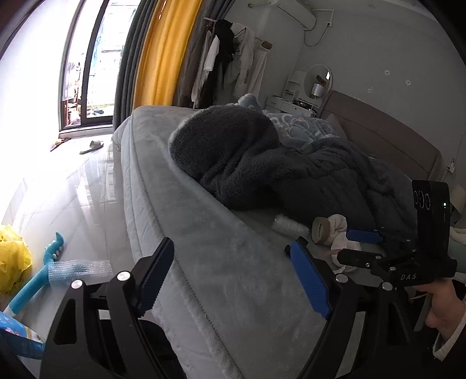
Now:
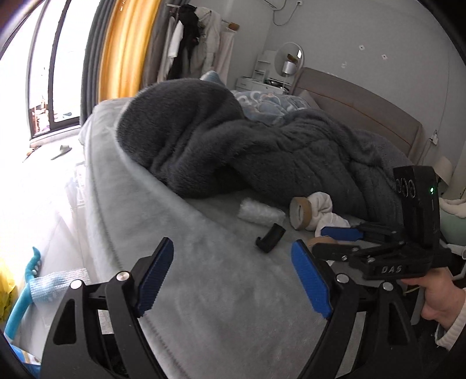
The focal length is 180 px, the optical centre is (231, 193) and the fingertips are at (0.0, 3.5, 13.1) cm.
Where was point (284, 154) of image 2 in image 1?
[312, 180]
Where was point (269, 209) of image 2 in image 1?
[297, 224]
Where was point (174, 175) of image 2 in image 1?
[223, 189]
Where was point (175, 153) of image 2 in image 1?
[225, 171]
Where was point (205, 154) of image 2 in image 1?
[252, 175]
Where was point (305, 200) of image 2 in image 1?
[326, 220]
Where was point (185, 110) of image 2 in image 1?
[236, 135]
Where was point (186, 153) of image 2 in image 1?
[237, 172]
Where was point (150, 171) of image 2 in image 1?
[199, 183]
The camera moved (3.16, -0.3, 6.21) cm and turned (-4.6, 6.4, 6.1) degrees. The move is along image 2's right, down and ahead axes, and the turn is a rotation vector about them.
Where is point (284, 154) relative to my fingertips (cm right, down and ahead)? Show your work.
In image 1: (312, 180)
Lens distortion: small
Without the rotation = (312, 180) rotated by (4.6, -6.4, -6.1) degrees = (287, 159)
Shift in y = 159 − 154 = 5 px, too small to triangulate
Depth by eye ≈ 29.8 cm
Right of the camera ≈ 9.2 cm
Down from the camera ≈ -6.8 cm
From the fingertips = (right, down, depth) − fingertips = (9.2, -6.8, 29.8) − (0.0, 3.5, 13.1) = (9.2, -10.3, 16.7) cm
Between the fingers? no
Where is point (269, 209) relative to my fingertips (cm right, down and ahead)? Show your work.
In image 1: (297, 224)
Lens distortion: small
Without the rotation = (297, 224) rotated by (4.6, -6.4, -6.1) degrees = (277, 203)
Shift in x = 277 − 269 = 8 px, too small to triangulate
Depth by eye ≈ 25.1 cm
Right of the camera = (x − centre x) × depth ÷ focal length = (269 − 231) × 25.1 ÷ 180 = 5.3 cm
Down from the camera = (y − centre y) × depth ÷ focal length = (209 − 193) × 25.1 ÷ 180 = 2.2 cm
From the fingertips = (right, down, depth) − fingertips = (5.3, 2.2, 25.1) − (0.0, 3.5, 13.1) = (5.3, -1.3, 12.0) cm
Between the fingers? no
